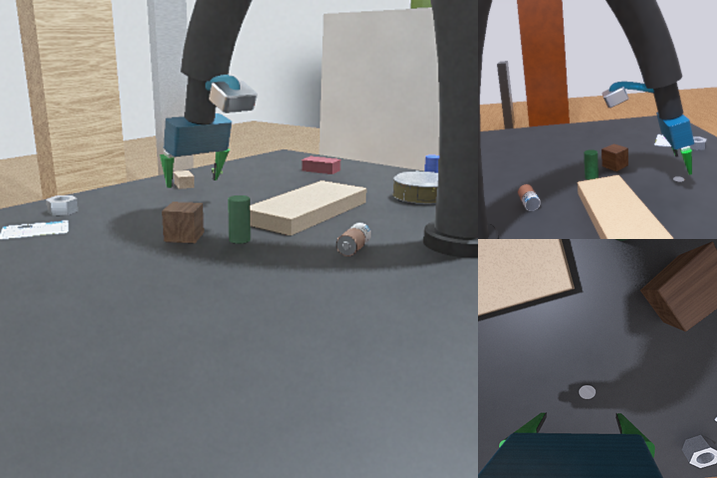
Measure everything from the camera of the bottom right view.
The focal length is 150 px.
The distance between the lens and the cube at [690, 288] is 0.110 m.
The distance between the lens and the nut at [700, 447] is 0.218 m.
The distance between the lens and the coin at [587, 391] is 0.189 m.
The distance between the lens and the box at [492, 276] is 0.115 m.
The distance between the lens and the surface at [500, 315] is 0.149 m.
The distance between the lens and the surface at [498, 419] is 0.204 m.
